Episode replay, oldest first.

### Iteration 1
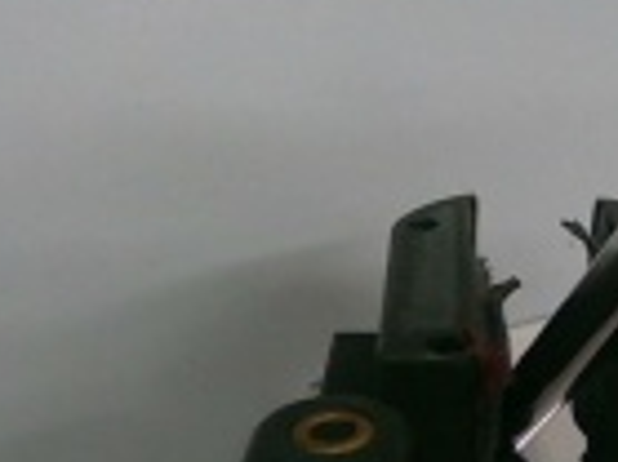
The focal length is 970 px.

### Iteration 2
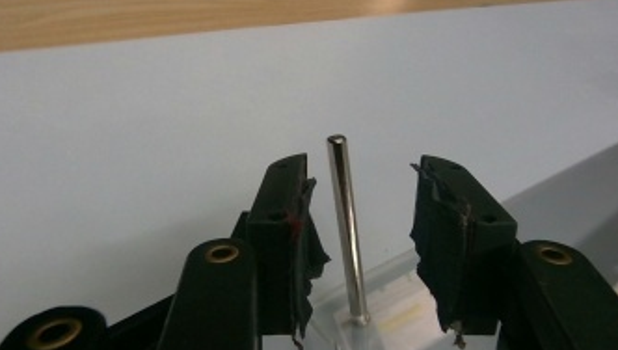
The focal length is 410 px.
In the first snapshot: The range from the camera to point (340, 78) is 14.6 cm.
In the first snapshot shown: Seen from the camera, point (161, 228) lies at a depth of 12.8 cm.
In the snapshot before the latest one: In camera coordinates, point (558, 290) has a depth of 12.8 cm.
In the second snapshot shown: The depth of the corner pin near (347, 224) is 10.6 cm.
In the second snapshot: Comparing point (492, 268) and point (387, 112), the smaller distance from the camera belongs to point (492, 268).
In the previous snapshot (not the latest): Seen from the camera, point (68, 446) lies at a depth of 11.2 cm.
